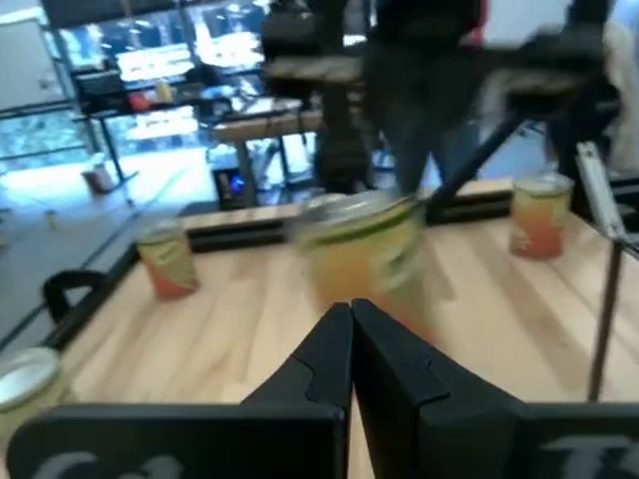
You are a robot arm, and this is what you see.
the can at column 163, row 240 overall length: 0.109 m
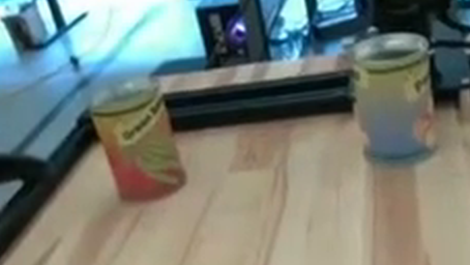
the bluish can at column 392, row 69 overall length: 0.111 m
